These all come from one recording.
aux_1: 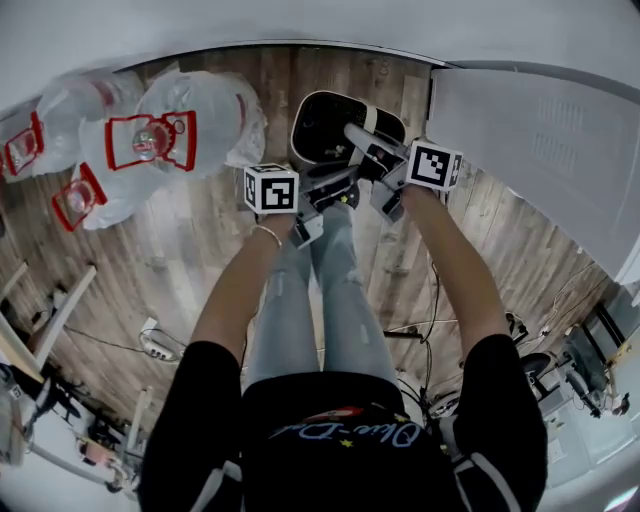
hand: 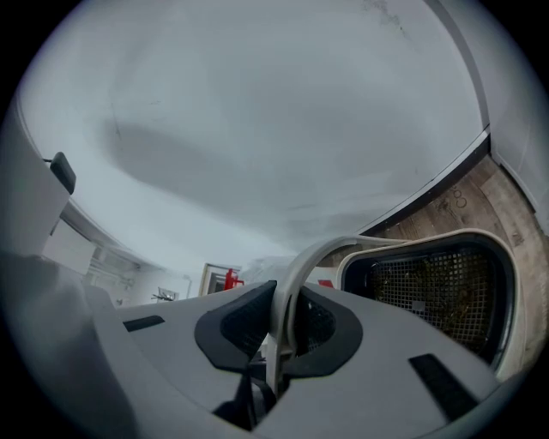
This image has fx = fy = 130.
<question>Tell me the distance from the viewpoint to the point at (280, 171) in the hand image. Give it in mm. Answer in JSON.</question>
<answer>{"estimate_mm": 251}</answer>
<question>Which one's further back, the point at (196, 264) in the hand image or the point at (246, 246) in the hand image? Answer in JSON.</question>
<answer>{"estimate": "point at (196, 264) in the hand image"}</answer>
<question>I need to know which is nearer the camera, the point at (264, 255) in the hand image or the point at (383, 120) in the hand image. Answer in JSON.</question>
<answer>{"estimate": "point at (383, 120) in the hand image"}</answer>
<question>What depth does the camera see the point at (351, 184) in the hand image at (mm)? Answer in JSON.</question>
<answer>{"estimate_mm": 262}</answer>
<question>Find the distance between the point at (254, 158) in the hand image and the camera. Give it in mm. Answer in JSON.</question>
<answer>{"estimate_mm": 230}</answer>
